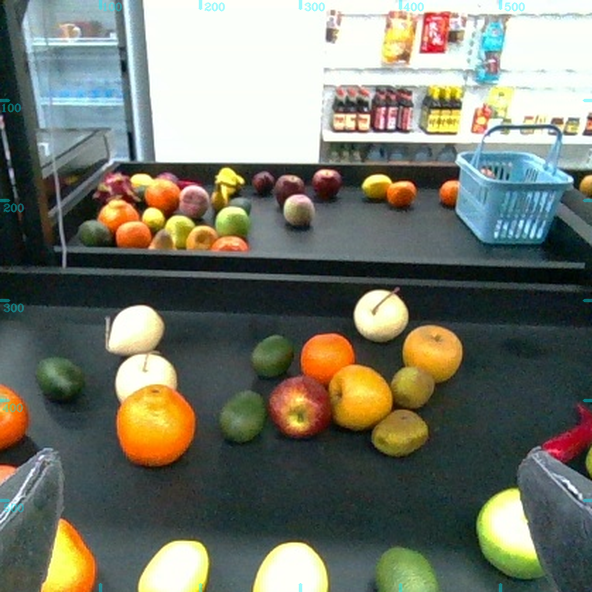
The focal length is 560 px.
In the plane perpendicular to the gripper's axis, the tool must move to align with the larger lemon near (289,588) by 3.4 centimeters to the right and 36.3 centimeters down.
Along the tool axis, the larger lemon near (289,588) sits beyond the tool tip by 24.5 centimeters.
